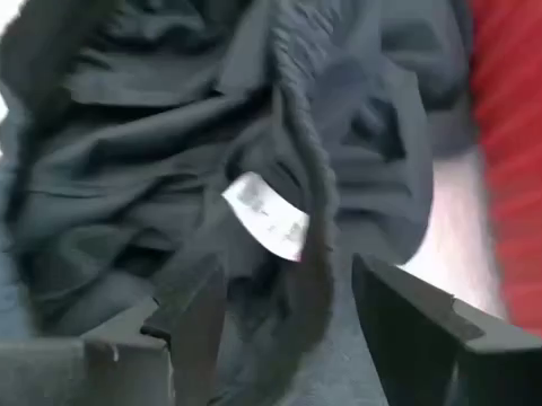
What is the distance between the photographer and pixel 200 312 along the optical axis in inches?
2.88

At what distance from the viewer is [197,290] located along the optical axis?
7.4cm

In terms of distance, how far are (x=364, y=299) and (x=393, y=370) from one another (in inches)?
0.76

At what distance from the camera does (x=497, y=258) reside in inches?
12.40

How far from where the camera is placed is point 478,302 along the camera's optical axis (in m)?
0.301

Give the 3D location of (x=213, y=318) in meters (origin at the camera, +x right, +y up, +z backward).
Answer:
(-0.014, -0.027, -0.085)

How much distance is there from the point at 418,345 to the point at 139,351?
0.172ft

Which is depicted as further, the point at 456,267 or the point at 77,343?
the point at 456,267

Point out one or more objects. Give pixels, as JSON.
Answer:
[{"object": "white label", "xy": [270, 220]}, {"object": "cloth", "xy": [315, 214]}]

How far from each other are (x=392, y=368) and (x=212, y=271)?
0.046 m

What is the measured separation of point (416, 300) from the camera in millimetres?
75

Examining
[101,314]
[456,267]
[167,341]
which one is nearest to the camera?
[167,341]

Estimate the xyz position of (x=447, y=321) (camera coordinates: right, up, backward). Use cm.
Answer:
(3.1, -2.1, -6.6)

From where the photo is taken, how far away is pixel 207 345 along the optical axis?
8.1 centimetres

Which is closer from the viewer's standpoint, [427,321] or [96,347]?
[96,347]

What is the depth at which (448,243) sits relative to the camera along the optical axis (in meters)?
0.315

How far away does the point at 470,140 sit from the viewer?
345mm

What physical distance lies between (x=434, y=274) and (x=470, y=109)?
16.0 centimetres
